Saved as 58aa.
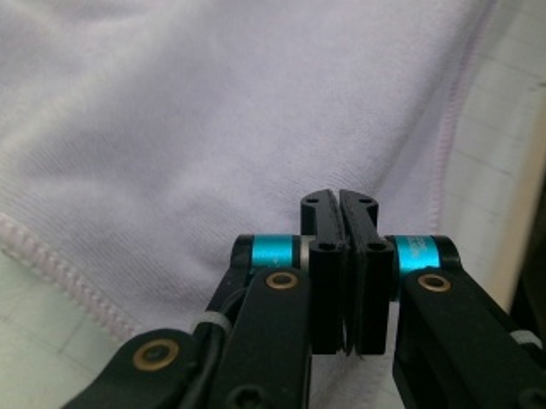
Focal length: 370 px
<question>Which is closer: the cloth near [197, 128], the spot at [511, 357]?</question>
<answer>The spot at [511, 357] sits closer.</answer>
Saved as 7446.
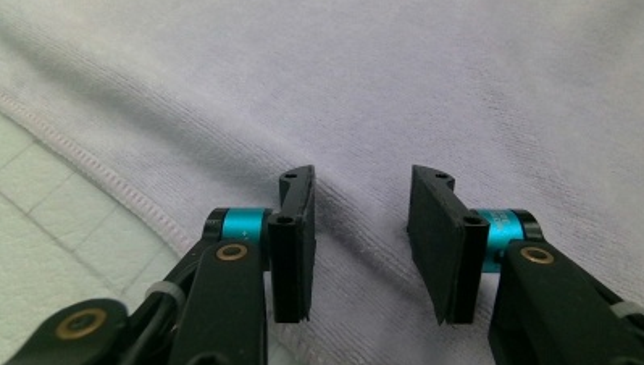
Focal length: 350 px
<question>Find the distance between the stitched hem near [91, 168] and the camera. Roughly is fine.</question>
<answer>The camera is 5 inches from the stitched hem near [91, 168].</answer>
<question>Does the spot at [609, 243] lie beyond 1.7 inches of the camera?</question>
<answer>yes</answer>
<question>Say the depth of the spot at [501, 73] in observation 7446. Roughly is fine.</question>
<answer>Close to 6 inches.</answer>
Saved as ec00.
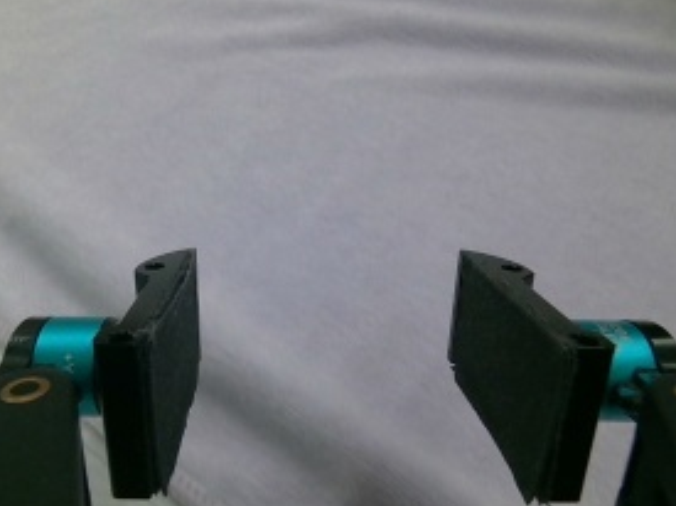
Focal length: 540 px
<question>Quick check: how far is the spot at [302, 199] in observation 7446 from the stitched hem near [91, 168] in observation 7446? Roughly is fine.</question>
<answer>approx 4 inches</answer>
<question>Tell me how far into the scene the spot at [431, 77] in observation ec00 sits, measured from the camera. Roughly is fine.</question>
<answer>Roughly 10 inches.</answer>
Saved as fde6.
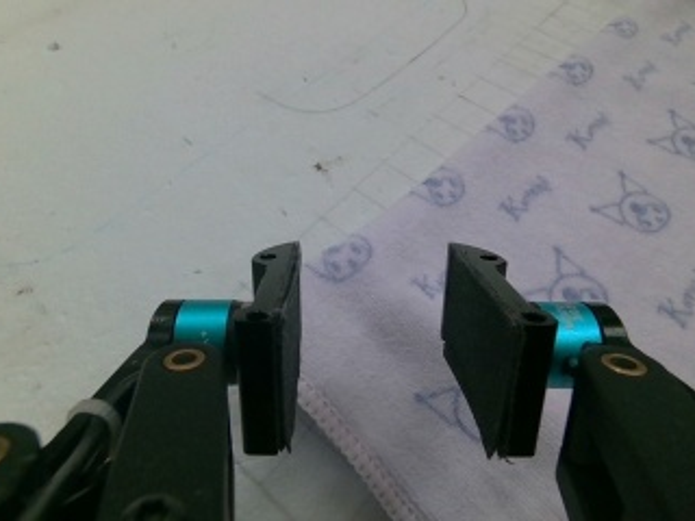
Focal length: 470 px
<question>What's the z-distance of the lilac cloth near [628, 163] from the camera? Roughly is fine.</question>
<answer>Roughly 8 inches from the viewpoint.</answer>
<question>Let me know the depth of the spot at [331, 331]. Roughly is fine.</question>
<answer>It's roughly 6 inches from the lens.</answer>
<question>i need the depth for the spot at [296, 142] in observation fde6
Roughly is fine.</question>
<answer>Close to 8 inches.</answer>
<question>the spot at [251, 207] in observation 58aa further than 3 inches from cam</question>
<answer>yes</answer>
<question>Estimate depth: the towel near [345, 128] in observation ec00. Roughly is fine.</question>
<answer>Around 9 inches.</answer>
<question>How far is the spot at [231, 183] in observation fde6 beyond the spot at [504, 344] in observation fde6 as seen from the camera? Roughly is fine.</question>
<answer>Estimated 4 inches.</answer>
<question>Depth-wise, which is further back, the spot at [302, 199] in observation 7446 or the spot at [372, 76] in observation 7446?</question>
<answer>Probably the spot at [372, 76] in observation 7446.</answer>
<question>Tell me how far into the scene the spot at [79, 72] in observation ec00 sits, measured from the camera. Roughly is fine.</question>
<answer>I'd estimate 9 inches.</answer>
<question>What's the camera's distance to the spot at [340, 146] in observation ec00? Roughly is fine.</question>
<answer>I'd estimate 9 inches.</answer>
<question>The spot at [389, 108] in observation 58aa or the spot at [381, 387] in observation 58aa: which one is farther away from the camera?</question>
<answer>The spot at [389, 108] in observation 58aa is the farther one.</answer>
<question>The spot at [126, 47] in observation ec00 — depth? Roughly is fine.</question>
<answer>It's roughly 10 inches from the lens.</answer>
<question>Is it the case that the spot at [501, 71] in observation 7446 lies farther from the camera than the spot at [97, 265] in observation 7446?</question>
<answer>yes</answer>
